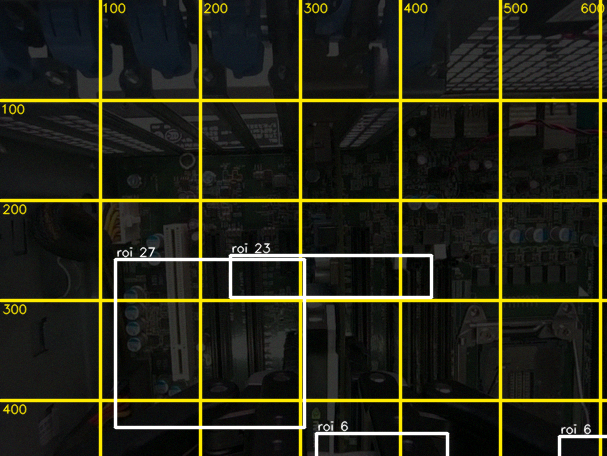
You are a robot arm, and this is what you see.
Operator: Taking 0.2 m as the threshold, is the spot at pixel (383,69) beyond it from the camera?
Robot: no
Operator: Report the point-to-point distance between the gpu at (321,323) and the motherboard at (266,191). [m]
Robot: approx. 0.101 m
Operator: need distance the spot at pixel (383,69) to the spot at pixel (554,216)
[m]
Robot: approx. 0.174 m
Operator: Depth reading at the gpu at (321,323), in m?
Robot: approx. 0.131 m
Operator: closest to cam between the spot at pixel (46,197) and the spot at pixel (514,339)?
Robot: the spot at pixel (46,197)
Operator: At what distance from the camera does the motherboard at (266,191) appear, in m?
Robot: approx. 0.211 m
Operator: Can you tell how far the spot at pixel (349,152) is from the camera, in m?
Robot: approx. 0.211 m
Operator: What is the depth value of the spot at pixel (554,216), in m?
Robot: approx. 0.216 m
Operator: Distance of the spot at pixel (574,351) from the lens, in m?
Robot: approx. 0.219 m
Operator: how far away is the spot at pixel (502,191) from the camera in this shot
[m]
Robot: approx. 0.214 m
